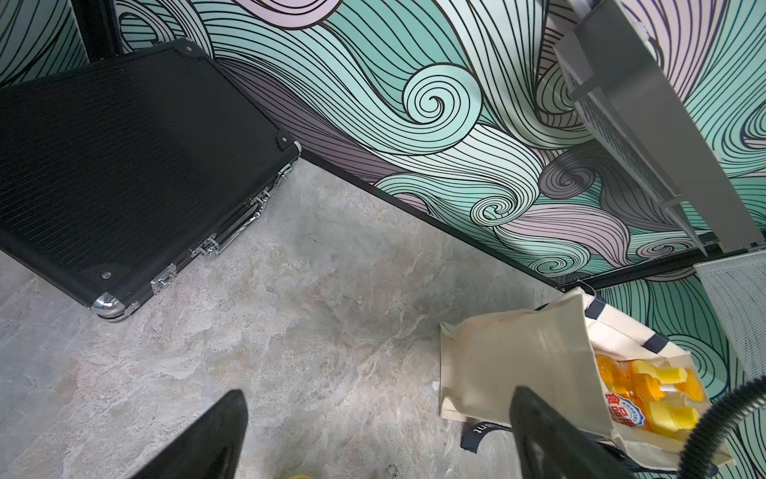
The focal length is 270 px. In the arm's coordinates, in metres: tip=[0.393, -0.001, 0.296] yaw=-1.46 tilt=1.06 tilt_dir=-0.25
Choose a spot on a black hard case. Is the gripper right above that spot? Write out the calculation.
Black hard case: at (142, 150)
Going straight down, the gripper lands at: (246, 397)
Offset right in the image ≈ -0.160 m
Offset up in the image ≈ 0.222 m
Image right, in the arm's axes = (cos(yaw), sin(yaw)) = (cos(-1.46), sin(-1.46)) = (0.111, -0.994)
Image up, in the arm's axes = (-sin(yaw), cos(yaw)) = (0.994, 0.111)
Move = offset right × image right + offset up × image up = -0.160 × (0.111, -0.994) + 0.222 × (0.994, 0.111) = (0.203, 0.184) m
Target = tip + move = (0.393, -0.001) + (0.203, 0.184) = (0.596, 0.183) m
Distance to move = √(0.203² + 0.184²) = 0.274 m
Lined up (within 0.02 m)? 0.274 ≥ 0.02, so no
